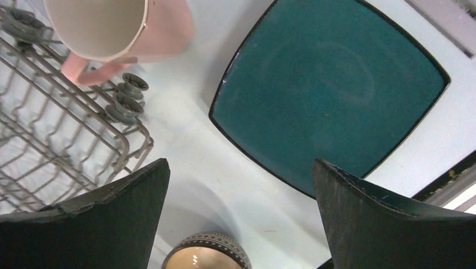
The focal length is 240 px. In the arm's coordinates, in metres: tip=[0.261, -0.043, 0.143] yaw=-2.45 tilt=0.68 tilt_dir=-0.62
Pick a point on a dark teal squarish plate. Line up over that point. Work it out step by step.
Dark teal squarish plate: at (334, 83)
Going straight down, the gripper lands at: (263, 126)
Offset right in the picture ≈ 0.070 m
Offset up in the picture ≈ 0.046 m
Picture right, in the arm's axes = (cos(yaw), sin(yaw)) = (cos(-2.45), sin(-2.45)) = (-0.770, -0.638)
Picture up, in the arm's axes = (-sin(yaw), cos(yaw)) = (0.638, -0.770)
Move = offset right × picture right + offset up × picture up = 0.070 × (-0.770, -0.638) + 0.046 × (0.638, -0.770) = (-0.025, -0.080) m
New position = tip + move = (0.261, -0.043) + (-0.025, -0.080) = (0.236, -0.123) m
Distance to move = √((-0.025)² + (-0.080)²) = 0.084 m
Lined up to begin with (within 0.02 m)? 0.084 ≥ 0.02, so no
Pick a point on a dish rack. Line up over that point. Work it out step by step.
Dish rack: at (76, 142)
Going straight down, the gripper lands at: (263, 126)
Offset right in the picture ≈ -0.263 m
Offset up in the picture ≈ -0.031 m
Picture right, in the arm's axes = (cos(yaw), sin(yaw)) = (cos(-2.45), sin(-2.45)) = (-0.770, -0.638)
Picture up, in the arm's axes = (-sin(yaw), cos(yaw)) = (0.638, -0.770)
Move = offset right × picture right + offset up × picture up = -0.263 × (-0.770, -0.638) + (-0.031) × (0.638, -0.770) = (0.183, 0.192) m
New position = tip + move = (0.261, -0.043) + (0.183, 0.192) = (0.444, 0.149) m
Distance to move = √(0.183² + 0.192²) = 0.265 m
Lined up to begin with (within 0.02 m)? 0.265 ≥ 0.02, so no
